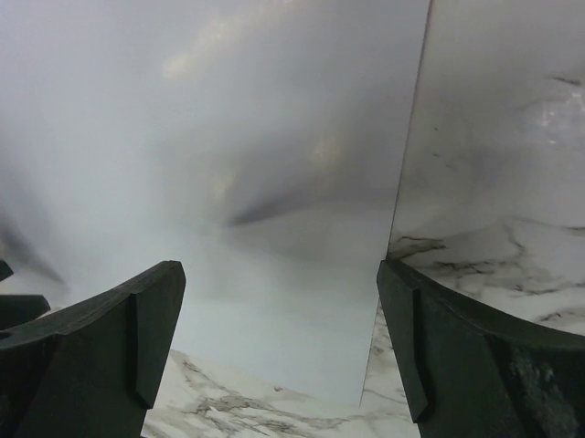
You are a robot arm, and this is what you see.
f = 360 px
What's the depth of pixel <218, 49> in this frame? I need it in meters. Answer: 0.127 m
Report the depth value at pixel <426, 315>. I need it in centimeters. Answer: 9.9 cm
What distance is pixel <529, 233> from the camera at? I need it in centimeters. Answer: 12.4 cm
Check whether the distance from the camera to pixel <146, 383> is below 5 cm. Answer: no
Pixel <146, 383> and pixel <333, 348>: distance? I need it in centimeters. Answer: 10.6 cm
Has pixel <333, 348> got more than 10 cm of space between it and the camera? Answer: yes
